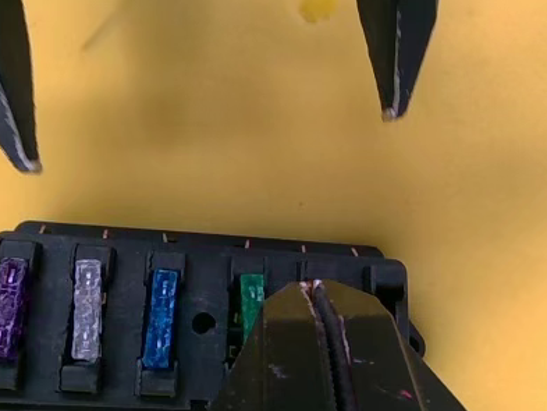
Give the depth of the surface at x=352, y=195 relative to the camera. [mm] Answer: Looks like 138 millimetres.
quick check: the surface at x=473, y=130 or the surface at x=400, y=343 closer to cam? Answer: It looks like the surface at x=400, y=343 is nearer.
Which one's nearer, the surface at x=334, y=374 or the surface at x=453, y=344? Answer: The surface at x=334, y=374, I think.
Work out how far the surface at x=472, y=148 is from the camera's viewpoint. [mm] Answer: Somewhere near 142 millimetres.
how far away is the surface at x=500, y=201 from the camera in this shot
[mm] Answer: 137 millimetres, roughly.
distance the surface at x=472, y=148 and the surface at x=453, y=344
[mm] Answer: I'd say 51 millimetres.
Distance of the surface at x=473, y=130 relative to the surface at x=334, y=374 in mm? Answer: It's about 97 millimetres.
